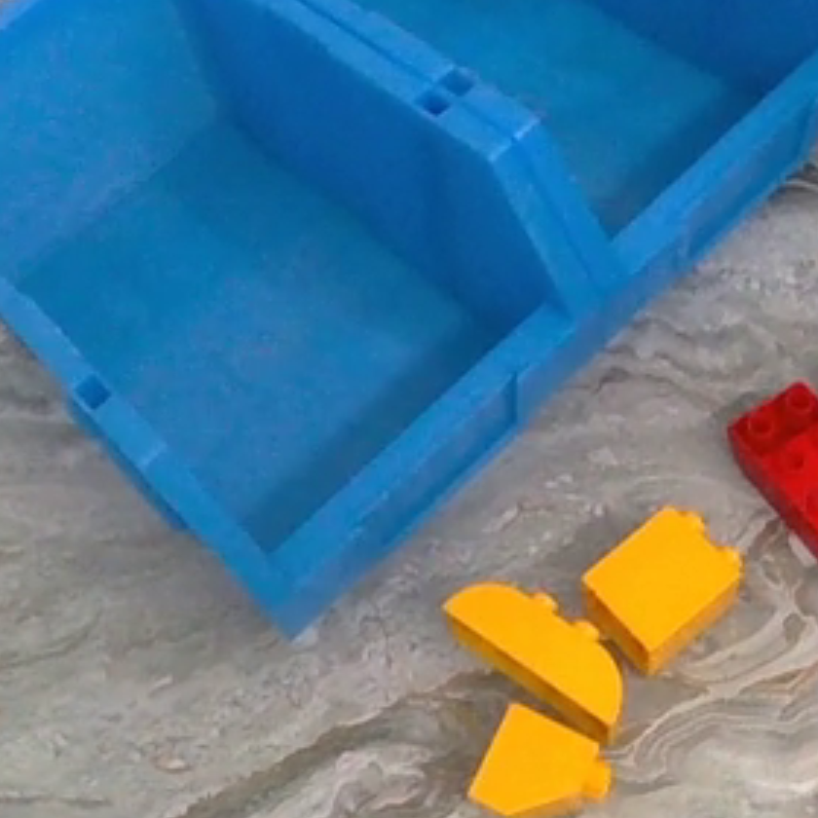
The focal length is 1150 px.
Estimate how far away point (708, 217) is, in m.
0.41
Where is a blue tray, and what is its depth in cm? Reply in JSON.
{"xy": [354, 135], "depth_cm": 42.4}
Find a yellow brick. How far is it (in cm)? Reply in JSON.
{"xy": [664, 582], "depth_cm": 35.9}
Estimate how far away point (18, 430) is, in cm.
48.0
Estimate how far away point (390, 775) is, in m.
0.38
